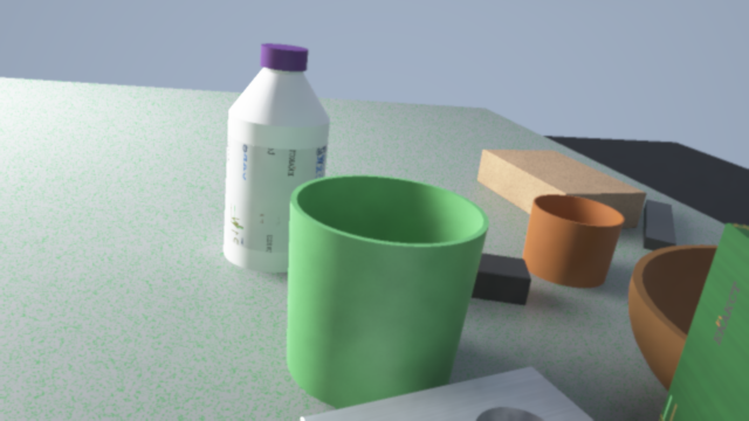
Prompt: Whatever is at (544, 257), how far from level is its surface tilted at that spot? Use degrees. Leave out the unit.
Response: 88

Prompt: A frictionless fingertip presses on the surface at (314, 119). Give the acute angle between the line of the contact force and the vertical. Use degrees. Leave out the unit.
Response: 55

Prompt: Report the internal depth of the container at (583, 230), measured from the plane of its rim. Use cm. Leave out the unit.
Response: 4.7

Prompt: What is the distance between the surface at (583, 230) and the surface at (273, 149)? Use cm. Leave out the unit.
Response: 22.0

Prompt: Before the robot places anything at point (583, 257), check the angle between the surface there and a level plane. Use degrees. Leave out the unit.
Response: 88

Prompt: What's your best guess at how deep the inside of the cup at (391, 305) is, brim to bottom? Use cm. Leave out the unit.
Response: 8.6

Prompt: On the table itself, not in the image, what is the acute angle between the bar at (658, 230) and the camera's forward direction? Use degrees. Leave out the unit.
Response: 21

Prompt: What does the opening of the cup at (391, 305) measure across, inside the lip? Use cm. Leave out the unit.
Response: 9.0

